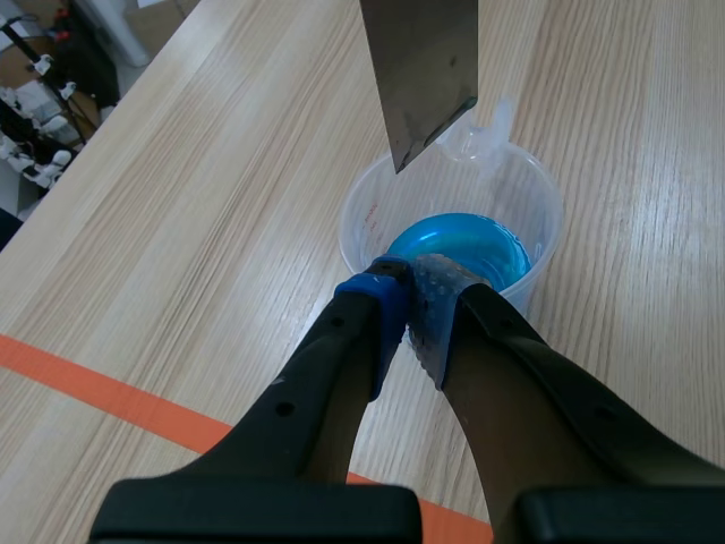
Which is closer: the spot at pixel column 403, row 194, the spot at pixel column 705, row 30? -> the spot at pixel column 403, row 194
Let me know the depth of the spot at pixel column 432, row 235. I need it in centimeters. -> around 25.1 centimeters
Assess if the spot at pixel column 48, row 309 is at a larger distance from the camera than the spot at pixel column 26, row 455. -> yes
What's the camera depth reading for the spot at pixel column 496, row 479 (centimeters)? -> around 9.2 centimeters
What's the depth to the spot at pixel column 111, row 428 (centimeters)? -> around 27.1 centimeters
Tell me how far it is between the spot at pixel column 496, row 479 and the spot at pixel column 432, row 235. I need it in centimeters. -> around 17.3 centimeters
